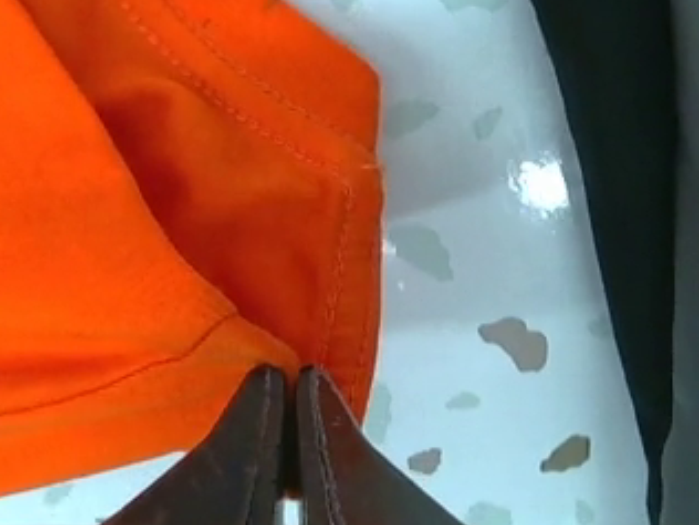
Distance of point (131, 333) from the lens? About 19.5 cm from the camera.
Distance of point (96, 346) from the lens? About 19.8 cm from the camera.
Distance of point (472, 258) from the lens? About 22.4 cm from the camera.
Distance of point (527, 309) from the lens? About 22.7 cm from the camera.
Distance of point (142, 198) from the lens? About 19.8 cm from the camera.
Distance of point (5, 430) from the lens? About 20.9 cm from the camera.
